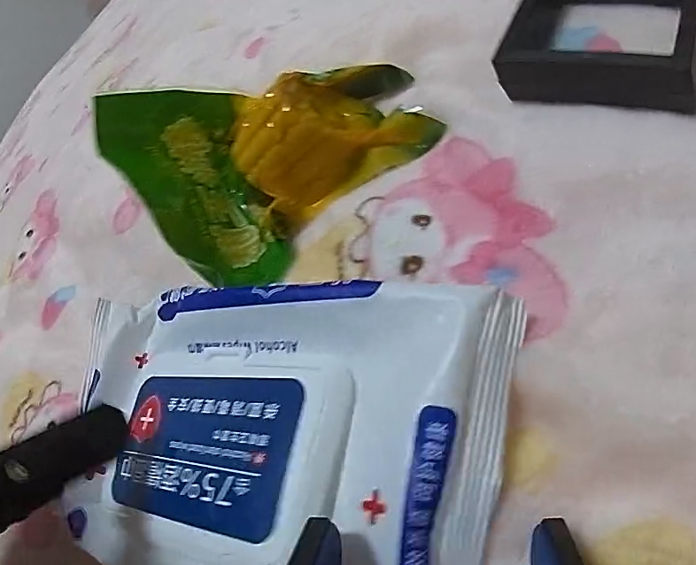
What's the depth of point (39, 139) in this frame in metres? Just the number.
0.537
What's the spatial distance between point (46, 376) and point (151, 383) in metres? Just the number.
0.121
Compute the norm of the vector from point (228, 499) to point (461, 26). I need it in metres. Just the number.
0.205
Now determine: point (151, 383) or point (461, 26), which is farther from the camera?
point (461, 26)
